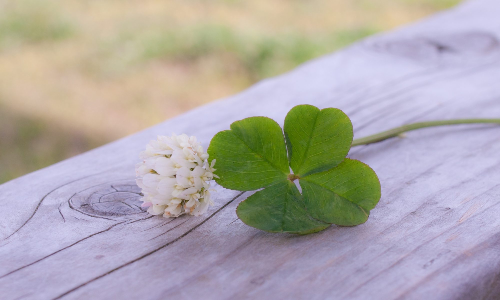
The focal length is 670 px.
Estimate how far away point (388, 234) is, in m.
0.164
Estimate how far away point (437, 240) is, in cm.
16.1
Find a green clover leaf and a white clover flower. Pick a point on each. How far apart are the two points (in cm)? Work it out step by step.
Green clover leaf: at (308, 165), depth ≈ 17.4 cm
White clover flower: at (175, 177), depth ≈ 16.7 cm
Gap across the image ≈ 3.4 cm
Depth gap = 17.4 - 16.7 = 0.7 cm
Distance = sqrt(gap across the image^2 + depth gap^2) = sqrt(3.4^2 + 0.7^2) = 3.5 cm
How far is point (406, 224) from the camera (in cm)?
16.8
